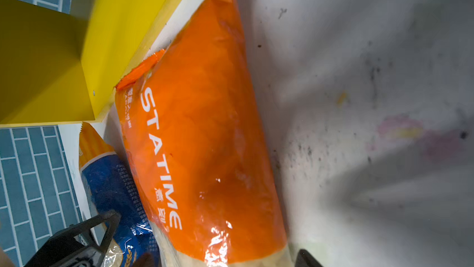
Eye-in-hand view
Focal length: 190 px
Q: To get to the blue pasta bag at x=107, y=177 in this view, which way must the orange bag at x=195, y=144 slide, left or right?
(A) left (B) right
A: (A) left
Q: If the blue pasta bag at x=107, y=177 were pushed to the orange bag at x=195, y=144, would it move closer to the viewer or farther from the viewer?
(A) closer (B) farther
A: (A) closer
Q: up or down in the image to move the gripper away from the orange bag at x=195, y=144?
(A) up (B) down
A: (B) down
